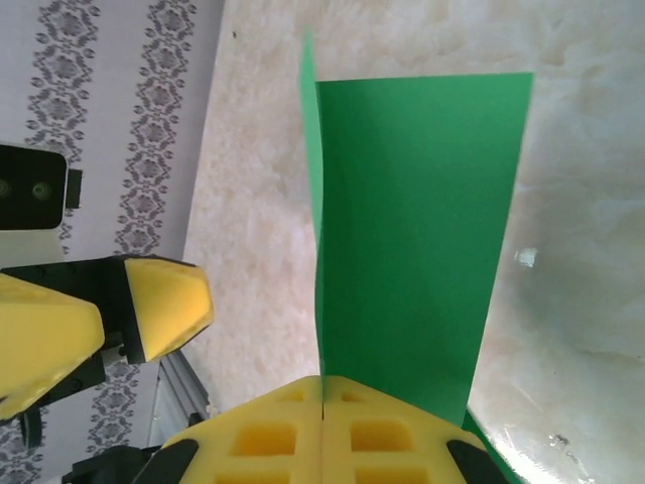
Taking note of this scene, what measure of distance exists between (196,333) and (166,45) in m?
0.58

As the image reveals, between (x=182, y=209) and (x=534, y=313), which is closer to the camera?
(x=534, y=313)

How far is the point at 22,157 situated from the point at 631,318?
0.898 feet

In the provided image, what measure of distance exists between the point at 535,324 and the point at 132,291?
0.20m

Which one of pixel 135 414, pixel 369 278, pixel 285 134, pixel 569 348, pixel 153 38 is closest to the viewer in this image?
pixel 369 278

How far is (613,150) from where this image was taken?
0.562 ft

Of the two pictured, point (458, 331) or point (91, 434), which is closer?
point (458, 331)

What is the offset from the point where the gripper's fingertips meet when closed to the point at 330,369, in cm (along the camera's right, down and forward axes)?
(0.1, -0.2, 1.4)

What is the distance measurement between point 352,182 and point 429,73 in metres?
0.20

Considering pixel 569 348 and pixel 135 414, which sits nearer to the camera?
pixel 569 348

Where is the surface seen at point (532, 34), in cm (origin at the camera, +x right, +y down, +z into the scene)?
(11.0, -11.1, 20.6)

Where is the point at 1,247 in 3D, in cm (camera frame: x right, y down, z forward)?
(-14.6, 0.1, 17.9)

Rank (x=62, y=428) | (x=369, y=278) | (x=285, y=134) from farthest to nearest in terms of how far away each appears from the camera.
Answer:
1. (x=62, y=428)
2. (x=285, y=134)
3. (x=369, y=278)

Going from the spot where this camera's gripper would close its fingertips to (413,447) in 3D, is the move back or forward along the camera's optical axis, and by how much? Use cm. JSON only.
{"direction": "back", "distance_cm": 2.9}

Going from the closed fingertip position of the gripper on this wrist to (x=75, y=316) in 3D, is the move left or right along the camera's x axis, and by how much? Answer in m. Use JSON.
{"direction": "left", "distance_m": 0.081}

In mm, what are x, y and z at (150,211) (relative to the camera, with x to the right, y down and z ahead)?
(-285, -58, 653)

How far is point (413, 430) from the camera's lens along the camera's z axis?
0.07 metres

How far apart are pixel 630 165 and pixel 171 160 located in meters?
0.63

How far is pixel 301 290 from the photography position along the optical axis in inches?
14.22

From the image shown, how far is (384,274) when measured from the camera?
0.332 ft

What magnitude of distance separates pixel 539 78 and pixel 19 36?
641 mm

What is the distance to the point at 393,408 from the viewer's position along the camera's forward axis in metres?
0.07

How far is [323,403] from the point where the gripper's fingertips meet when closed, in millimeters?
18

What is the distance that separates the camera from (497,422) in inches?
7.90

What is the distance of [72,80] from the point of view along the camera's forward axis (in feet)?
1.85

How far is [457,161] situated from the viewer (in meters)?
0.09

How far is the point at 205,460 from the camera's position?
0.192 ft
